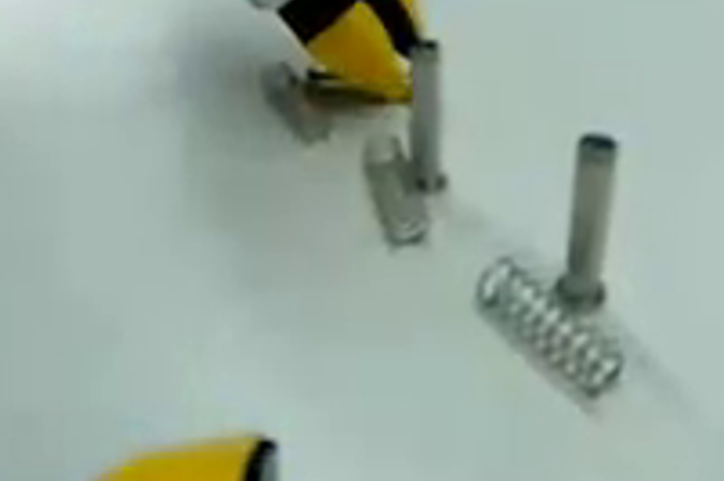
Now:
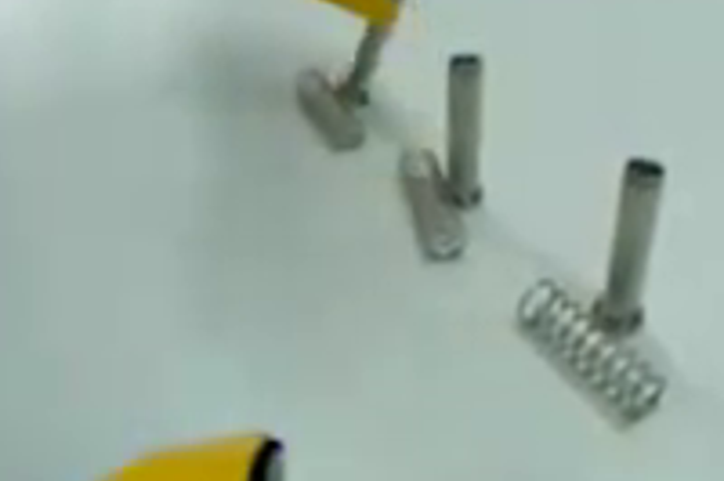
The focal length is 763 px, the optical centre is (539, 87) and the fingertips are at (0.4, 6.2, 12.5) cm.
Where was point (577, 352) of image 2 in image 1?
[536, 330]
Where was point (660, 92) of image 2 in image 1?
[630, 79]
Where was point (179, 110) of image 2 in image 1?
[154, 106]
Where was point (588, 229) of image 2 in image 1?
[547, 208]
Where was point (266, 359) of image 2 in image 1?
[244, 349]
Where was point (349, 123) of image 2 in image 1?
[316, 114]
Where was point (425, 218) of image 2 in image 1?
[387, 204]
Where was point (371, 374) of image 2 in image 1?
[345, 361]
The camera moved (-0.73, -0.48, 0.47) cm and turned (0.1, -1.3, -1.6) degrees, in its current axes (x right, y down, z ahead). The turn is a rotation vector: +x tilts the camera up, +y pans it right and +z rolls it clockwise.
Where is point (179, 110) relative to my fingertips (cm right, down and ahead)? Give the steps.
Same point in image 1: (154, 106)
Lens distortion: too large to triangulate
Depth by eye ≈ 32.3 cm
Right of the camera ≈ -16.5 cm
Down from the camera ≈ 1.0 cm
Offset = (right, down, depth) - fingertips = (-16.5, 1.0, 32.3) - (0.4, 6.2, 12.5) = (-16.9, -5.2, 19.8) cm
Between the fingers? no
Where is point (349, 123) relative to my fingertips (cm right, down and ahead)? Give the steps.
Same point in image 1: (316, 114)
Lens distortion: too large to triangulate
Depth by eye ≈ 31.1 cm
Right of the camera ≈ -7.9 cm
Down from the camera ≈ 1.5 cm
Offset = (right, down, depth) - fingertips = (-7.9, 1.5, 31.1) - (0.4, 6.2, 12.5) = (-8.3, -4.7, 18.6) cm
Between the fingers? no
